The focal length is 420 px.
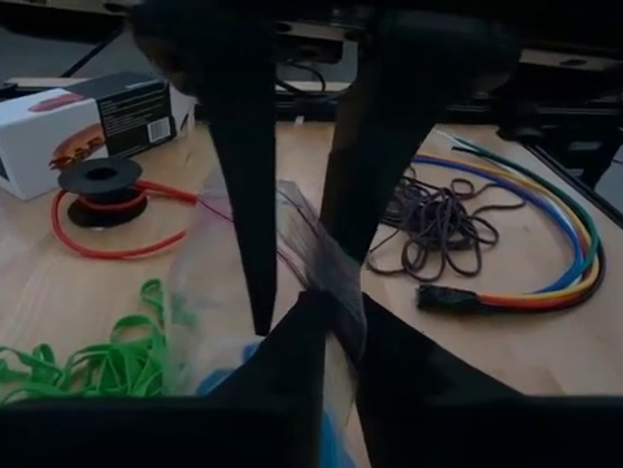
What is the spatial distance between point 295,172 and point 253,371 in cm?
39.9

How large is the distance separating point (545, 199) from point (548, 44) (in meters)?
0.362

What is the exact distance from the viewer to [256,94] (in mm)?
90

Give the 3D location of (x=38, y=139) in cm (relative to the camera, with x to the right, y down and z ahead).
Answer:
(-24.4, -8.4, 36.5)

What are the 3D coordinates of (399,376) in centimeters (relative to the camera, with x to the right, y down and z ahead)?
(1.4, 2.3, 6.8)

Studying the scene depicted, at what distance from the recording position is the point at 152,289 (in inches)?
11.54

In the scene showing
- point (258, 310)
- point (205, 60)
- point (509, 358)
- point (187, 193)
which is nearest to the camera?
point (205, 60)

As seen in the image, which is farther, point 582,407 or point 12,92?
point 12,92

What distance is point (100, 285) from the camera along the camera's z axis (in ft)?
0.968

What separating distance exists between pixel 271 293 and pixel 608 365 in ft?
0.856

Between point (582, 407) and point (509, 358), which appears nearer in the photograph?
point (582, 407)

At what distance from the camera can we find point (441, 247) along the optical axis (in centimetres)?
34.4

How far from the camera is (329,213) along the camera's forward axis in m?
0.111

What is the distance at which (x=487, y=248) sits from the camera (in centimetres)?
36.0

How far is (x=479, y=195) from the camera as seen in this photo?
1.424 ft

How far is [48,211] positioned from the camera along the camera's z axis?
36.6cm

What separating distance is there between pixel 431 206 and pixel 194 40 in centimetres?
32.0

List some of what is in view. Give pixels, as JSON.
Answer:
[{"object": "red wire spool", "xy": [96, 176]}]
